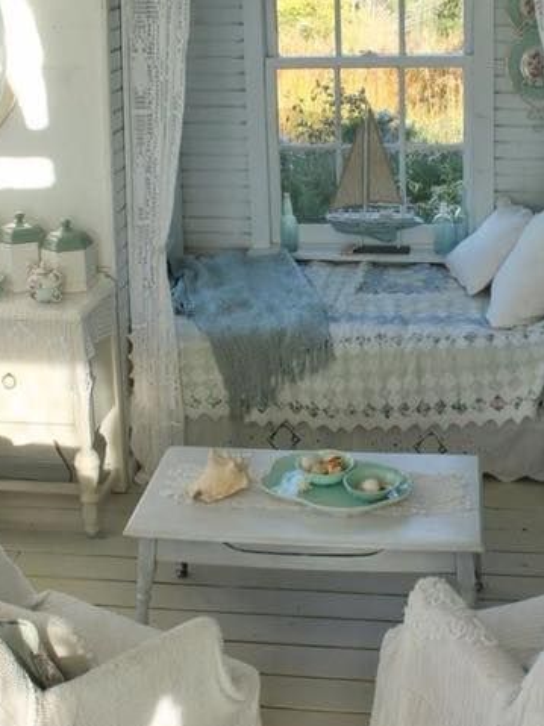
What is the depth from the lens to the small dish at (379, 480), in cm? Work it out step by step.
Opposite edges: (343, 479), (408, 490)
True span parallel to the image plane: about 20.7 cm
Span in pixels = sqrt((408 - 343)^2 + (490 - 479)^2) = 66 px
Focal length: about 1370 px
Depth = focal length * true span / span in pixels = 1370 * 20.7 / 66 = 429.7 cm
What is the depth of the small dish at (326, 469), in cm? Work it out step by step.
Opposite edges: (298, 465), (353, 465)
True span parallel to the image plane: about 17.6 cm
Span in pixels = 353 - 298 = 55 px
Depth = focal length * true span / span in pixels = 1370 * 17.6 / 55 = 438.4 cm
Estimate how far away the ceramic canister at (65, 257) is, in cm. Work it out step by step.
Opposite edges: (67, 219), (67, 295)
True span parallel to the image plane: about 29.1 cm
Span in pixels = 295 - 219 = 76 px
Depth = focal length * true span / span in pixels = 1370 * 29.1 / 76 = 524.6 cm
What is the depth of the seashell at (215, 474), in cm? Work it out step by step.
Opposite edges: (190, 487), (248, 487)
True span parallel to the image plane: about 18.5 cm
Span in pixels = 248 - 190 = 58 px
Depth = focal length * true span / span in pixels = 1370 * 18.5 / 58 = 437.0 cm
